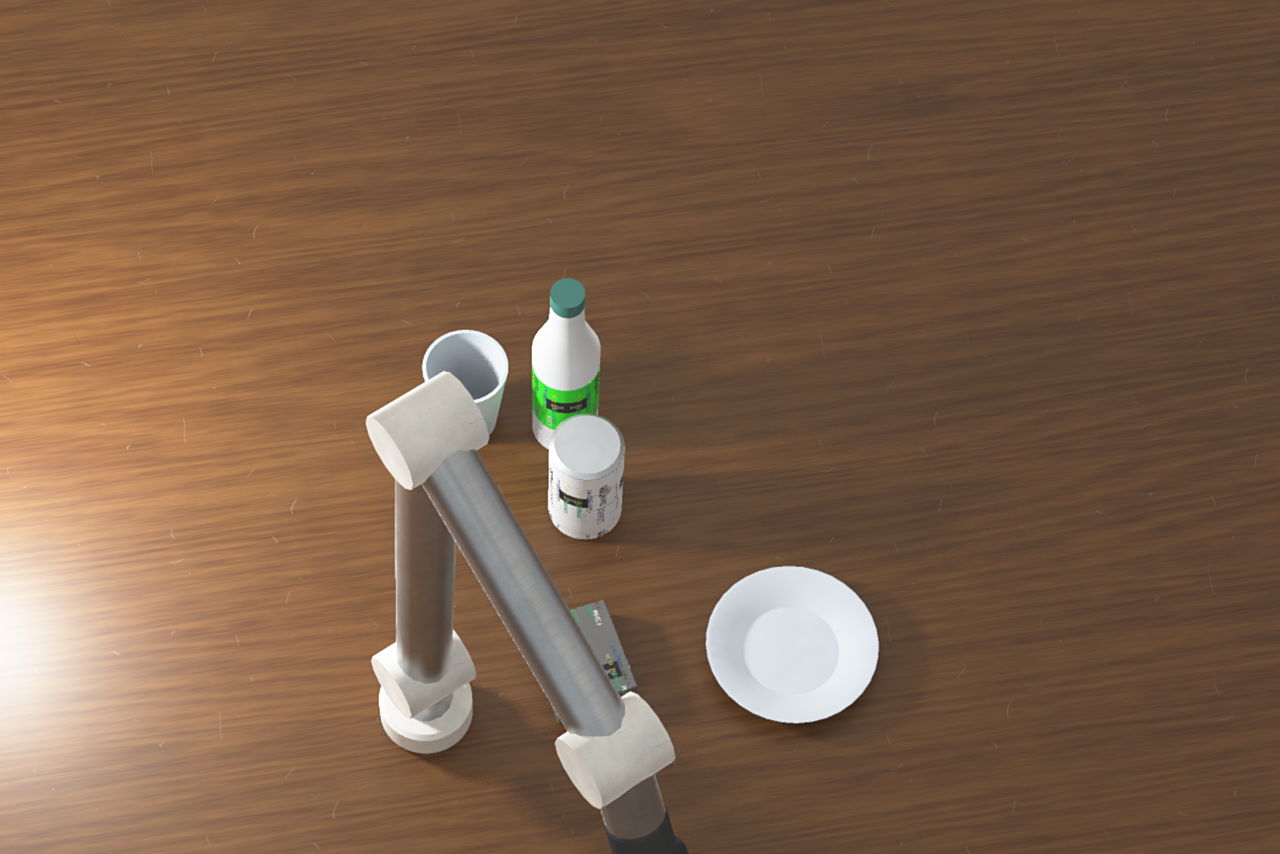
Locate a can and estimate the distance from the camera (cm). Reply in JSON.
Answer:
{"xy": [586, 476], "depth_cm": 280.9}

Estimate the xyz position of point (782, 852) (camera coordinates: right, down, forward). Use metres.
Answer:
(0.122, 0.365, 2.773)

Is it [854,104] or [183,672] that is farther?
[854,104]

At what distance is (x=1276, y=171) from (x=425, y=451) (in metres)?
1.160

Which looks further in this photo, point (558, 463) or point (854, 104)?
point (854, 104)

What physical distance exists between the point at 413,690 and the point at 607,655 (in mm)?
201

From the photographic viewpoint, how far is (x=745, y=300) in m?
3.042

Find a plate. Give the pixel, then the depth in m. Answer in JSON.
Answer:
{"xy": [792, 644], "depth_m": 2.865}

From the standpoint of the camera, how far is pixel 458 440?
2.317 metres

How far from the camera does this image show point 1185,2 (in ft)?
10.591

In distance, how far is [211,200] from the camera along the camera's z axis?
10.099 feet

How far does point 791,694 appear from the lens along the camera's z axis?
111.87 inches

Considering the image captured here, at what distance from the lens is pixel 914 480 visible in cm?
295.4

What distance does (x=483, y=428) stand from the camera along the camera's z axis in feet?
7.626

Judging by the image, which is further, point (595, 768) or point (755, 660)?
point (755, 660)

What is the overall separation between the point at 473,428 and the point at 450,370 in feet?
2.057

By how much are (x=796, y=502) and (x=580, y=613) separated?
0.773 ft

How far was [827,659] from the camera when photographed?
9.380ft

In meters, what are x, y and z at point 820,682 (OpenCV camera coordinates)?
(0.159, 0.225, 2.848)
